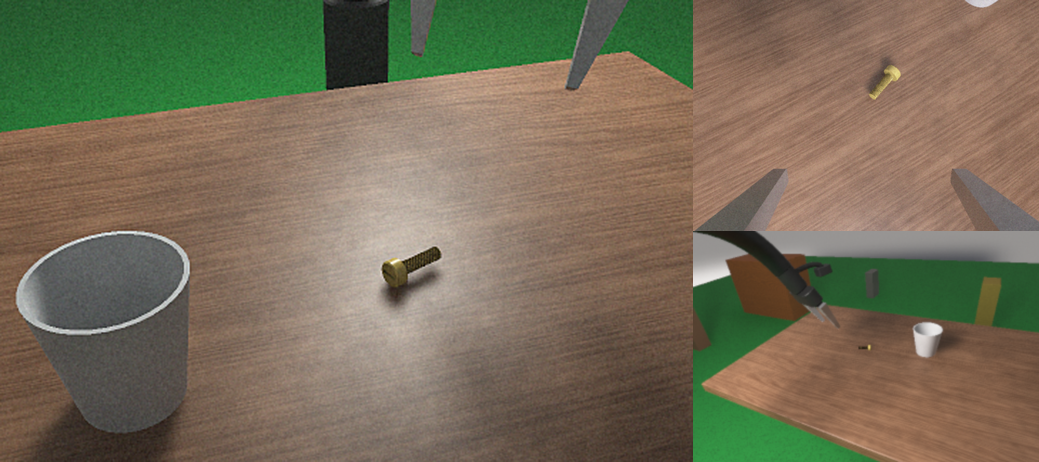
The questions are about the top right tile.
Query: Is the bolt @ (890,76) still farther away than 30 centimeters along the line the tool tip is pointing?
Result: no
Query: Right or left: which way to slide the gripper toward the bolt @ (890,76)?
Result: right
